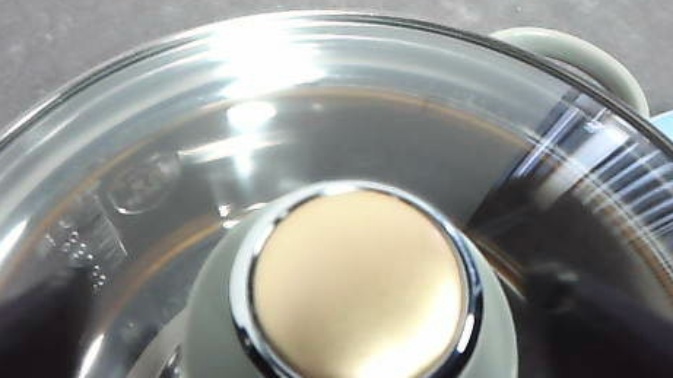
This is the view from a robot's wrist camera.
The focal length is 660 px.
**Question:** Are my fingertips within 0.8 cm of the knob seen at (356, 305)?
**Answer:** no

